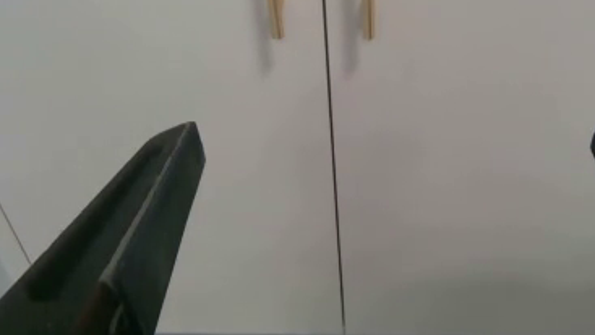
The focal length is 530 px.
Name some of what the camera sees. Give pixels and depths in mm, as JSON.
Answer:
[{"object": "white cabinet doors", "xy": [493, 106], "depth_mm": 506}]

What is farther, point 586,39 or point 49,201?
point 49,201

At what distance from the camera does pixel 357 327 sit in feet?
2.361

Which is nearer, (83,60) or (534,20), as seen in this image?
(534,20)

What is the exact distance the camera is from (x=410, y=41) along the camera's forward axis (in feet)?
1.569

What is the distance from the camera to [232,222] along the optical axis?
24.80 inches

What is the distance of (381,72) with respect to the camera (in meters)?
0.500

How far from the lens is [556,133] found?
51.2 centimetres

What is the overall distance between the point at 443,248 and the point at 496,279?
0.089 m

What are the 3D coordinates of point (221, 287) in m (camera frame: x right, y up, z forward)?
(-0.097, -0.156, 0.696)

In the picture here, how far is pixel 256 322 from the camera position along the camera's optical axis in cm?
73.0

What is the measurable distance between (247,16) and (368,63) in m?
0.121

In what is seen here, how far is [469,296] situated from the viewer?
662 mm

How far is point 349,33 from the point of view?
1.581 feet

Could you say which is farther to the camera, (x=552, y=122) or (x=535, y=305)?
(x=535, y=305)

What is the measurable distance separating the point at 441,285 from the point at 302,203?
217mm

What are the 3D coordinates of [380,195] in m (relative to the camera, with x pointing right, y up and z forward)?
(0.093, -0.032, 0.584)

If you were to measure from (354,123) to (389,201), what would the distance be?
0.109 metres
